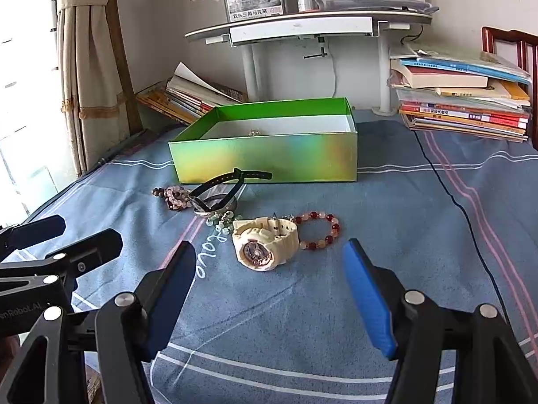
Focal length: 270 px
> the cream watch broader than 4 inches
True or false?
false
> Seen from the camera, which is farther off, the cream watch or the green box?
green box
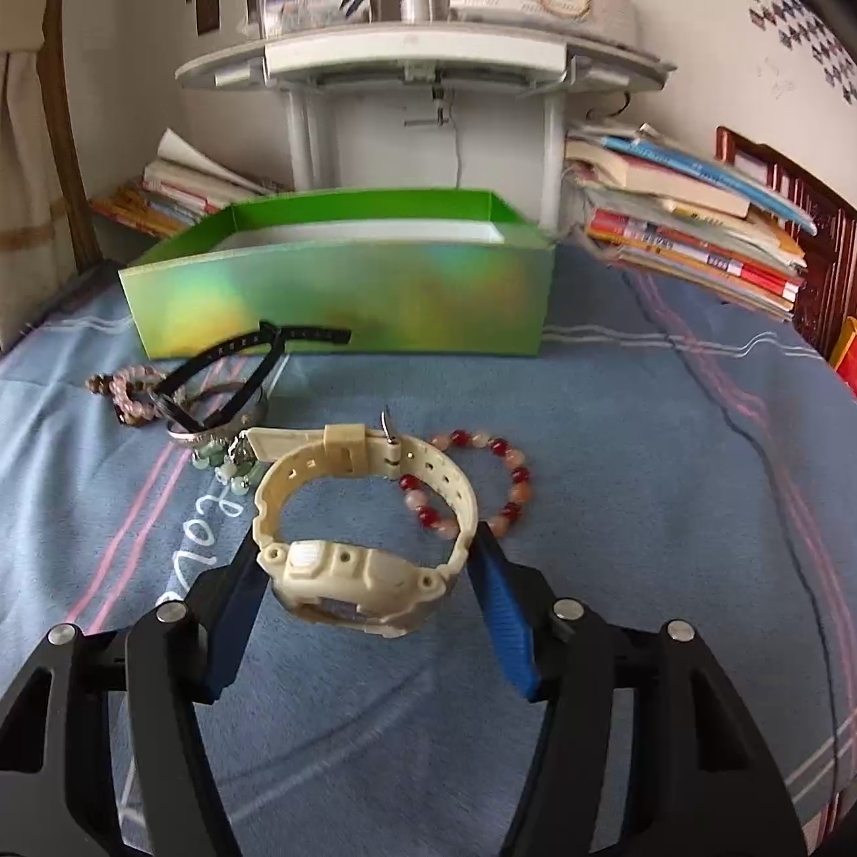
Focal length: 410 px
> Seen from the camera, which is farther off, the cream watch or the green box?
green box
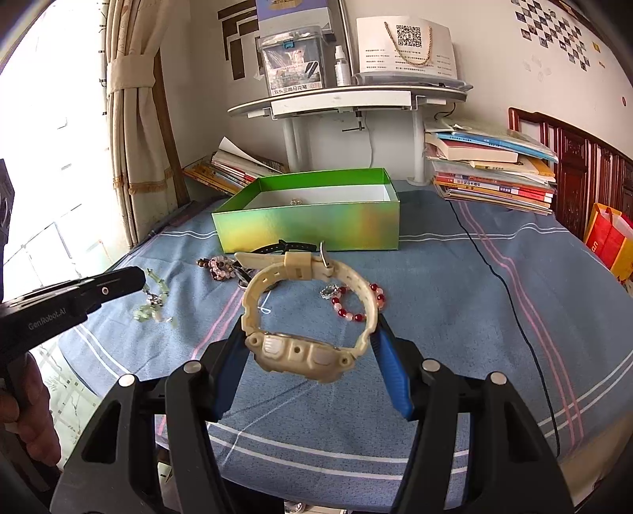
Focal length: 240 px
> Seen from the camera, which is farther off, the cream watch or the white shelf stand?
white shelf stand
